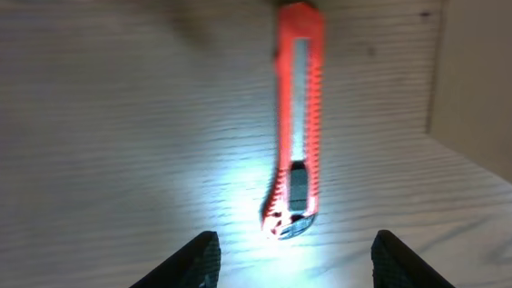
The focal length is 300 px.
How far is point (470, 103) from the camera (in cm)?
15.9
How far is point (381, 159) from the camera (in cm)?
20.4
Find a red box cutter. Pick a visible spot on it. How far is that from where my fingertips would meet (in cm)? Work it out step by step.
Where the fingertips would meet: pixel (288, 247), depth: about 9.5 cm
Red box cutter: pixel (290, 210), depth: about 19.2 cm
Forward = object depth - fingertip depth = 19.2 - 9.5 = 9.7 cm
Right of the fingertips: about 0.0 cm
Down from the fingertips: about 1.0 cm
Distance = sqrt(forward^2 + right^2 + down^2) = sqrt(9.7^2 + 0.0^2 + 1.0^2) = 9.8 cm
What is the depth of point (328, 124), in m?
0.19
